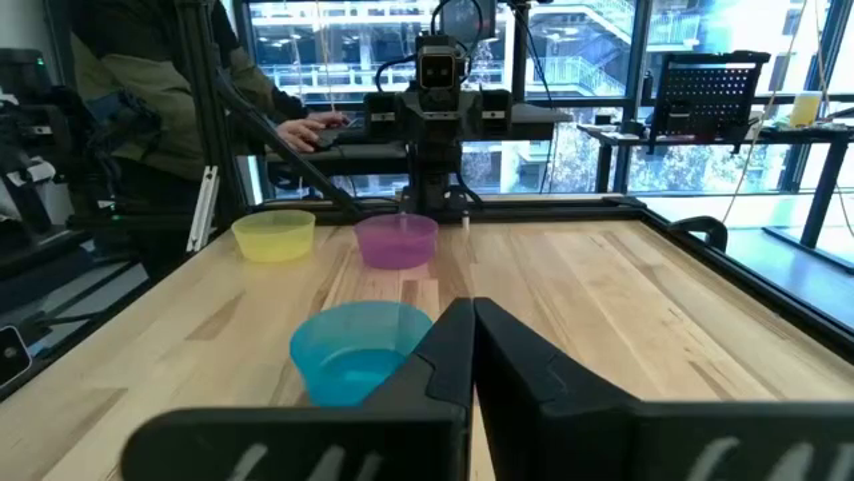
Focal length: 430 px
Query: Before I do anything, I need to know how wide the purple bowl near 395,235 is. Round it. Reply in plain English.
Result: 11 cm, roughly.
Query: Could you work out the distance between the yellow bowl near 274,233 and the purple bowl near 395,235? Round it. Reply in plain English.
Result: Just about 19 cm.
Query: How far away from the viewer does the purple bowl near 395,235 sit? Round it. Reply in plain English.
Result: Looks like 63 cm.
